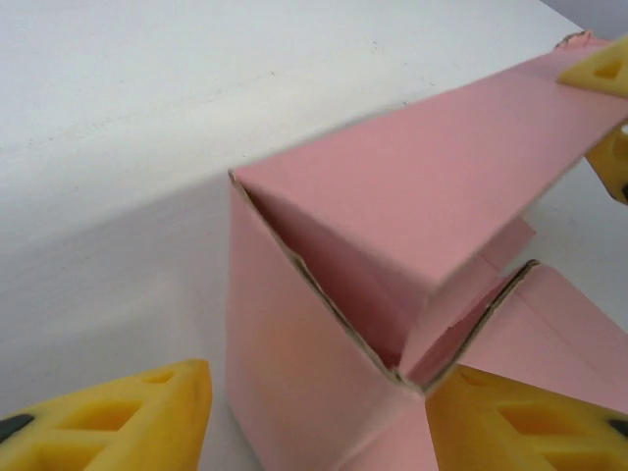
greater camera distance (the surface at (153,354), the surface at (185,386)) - the surface at (153,354)
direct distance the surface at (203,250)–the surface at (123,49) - 0.14 m
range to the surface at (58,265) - 0.15 m
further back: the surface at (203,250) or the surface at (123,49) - the surface at (123,49)
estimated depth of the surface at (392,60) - 0.30 m
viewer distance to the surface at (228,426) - 0.13 m
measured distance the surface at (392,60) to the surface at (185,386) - 0.29 m
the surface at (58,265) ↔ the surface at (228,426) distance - 0.09 m
